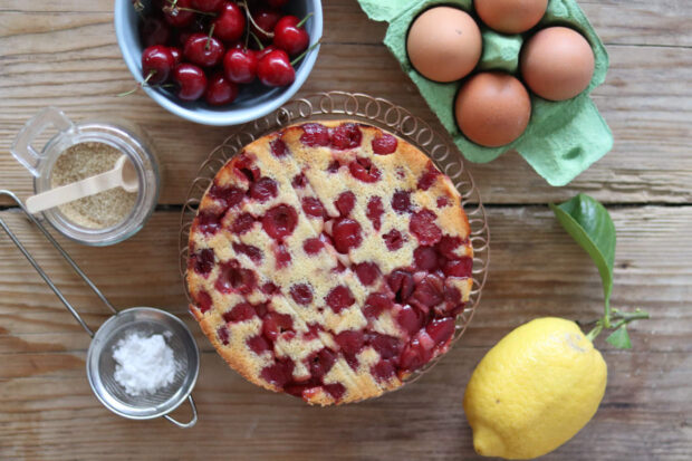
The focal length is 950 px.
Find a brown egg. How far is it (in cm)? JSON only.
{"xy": [444, 44], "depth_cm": 56.8}
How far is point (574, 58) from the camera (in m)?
0.573
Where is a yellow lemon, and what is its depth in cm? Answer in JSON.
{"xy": [535, 390], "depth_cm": 59.4}
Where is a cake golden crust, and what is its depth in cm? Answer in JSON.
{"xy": [329, 261], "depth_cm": 60.4}
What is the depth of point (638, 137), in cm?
65.7
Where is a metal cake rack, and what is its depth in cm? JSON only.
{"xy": [375, 118], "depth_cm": 62.0}
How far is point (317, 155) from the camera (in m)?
0.599
